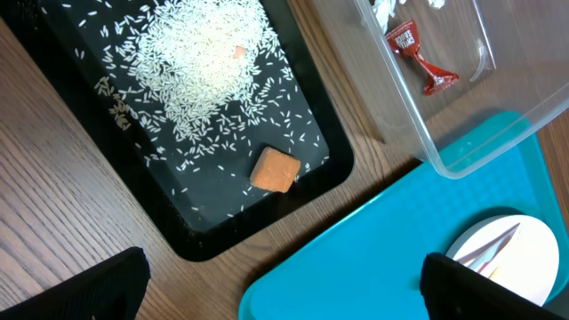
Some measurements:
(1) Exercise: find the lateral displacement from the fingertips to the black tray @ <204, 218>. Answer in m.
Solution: Best guess: 0.081 meters to the left.
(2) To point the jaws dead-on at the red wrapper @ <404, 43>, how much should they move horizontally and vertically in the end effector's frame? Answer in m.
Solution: Go 0.116 meters to the right and 0.052 meters up.
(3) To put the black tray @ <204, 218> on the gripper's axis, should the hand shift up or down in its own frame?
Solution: To aim directly at the black tray @ <204, 218>, the end effector must shift, in its own frame, down.
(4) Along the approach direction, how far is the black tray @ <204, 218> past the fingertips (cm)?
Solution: Looks like 16.6 centimeters.
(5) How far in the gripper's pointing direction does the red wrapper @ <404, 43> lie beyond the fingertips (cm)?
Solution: Around 23.2 centimeters forward.
